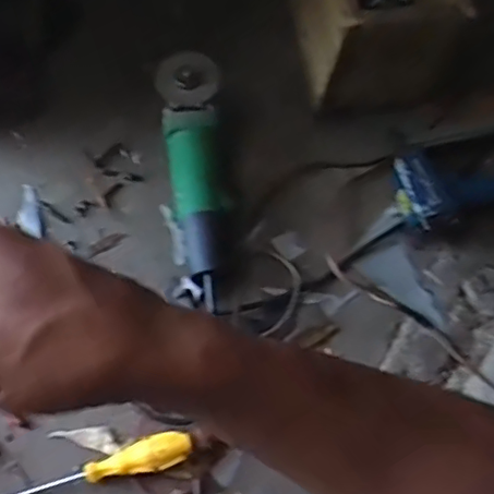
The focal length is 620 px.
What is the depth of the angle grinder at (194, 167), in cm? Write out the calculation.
Edges: (186, 52), (199, 305)
Physical span ≈ 29.0 cm
Apparent span = sqrt((199 - 186)^2 + (305 - 52)^2) = 253 px
Distance from the camera = focal length * physical span / apparent span = 620 * 29.0 / 253 = 71.1 cm
